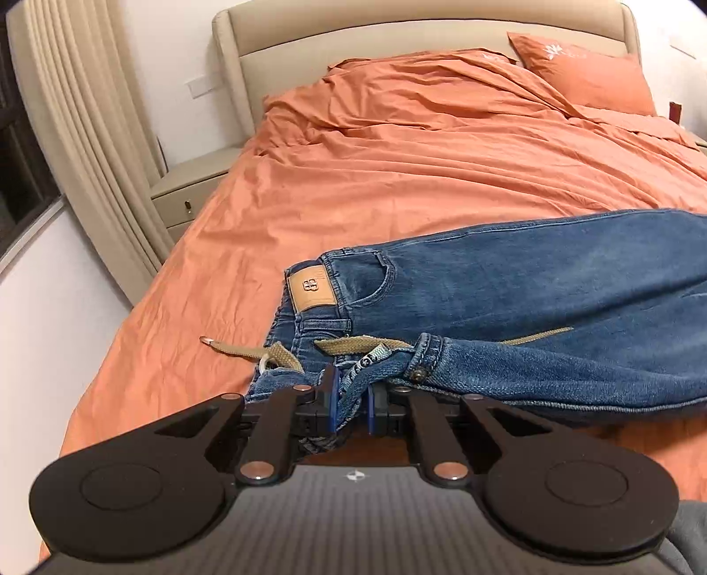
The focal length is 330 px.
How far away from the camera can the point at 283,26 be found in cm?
91.8

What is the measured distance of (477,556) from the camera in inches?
1.47

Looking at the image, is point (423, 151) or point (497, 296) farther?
point (423, 151)

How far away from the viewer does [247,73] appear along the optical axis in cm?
103.5

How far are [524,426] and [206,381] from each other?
1.015ft

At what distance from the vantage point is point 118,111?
0.909 m

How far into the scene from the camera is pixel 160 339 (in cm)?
36.3

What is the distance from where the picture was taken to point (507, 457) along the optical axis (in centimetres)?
6.0

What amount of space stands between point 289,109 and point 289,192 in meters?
0.529

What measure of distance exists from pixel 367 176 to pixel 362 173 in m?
0.014

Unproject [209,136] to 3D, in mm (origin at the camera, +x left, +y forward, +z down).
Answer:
(704, 1308, -781)

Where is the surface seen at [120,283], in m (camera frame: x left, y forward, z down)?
(0.924, 1.034, -0.061)

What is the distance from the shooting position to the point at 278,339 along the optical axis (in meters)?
0.315

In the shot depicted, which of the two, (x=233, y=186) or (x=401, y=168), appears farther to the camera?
(x=233, y=186)

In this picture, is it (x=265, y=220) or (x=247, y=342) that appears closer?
(x=247, y=342)

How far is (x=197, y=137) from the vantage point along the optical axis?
130.4 cm

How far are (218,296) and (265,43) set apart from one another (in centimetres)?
117.1

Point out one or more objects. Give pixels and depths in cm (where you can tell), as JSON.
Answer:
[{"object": "nightstand", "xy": [190, 186], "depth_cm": 111.9}, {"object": "orange pillow", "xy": [583, 71], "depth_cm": 77.1}, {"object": "orange bed", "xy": [397, 176], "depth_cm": 53.5}, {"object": "curtain", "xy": [89, 132]}, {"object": "tan belt", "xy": [353, 345]}, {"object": "beige headboard", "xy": [397, 26], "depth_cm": 91.5}]
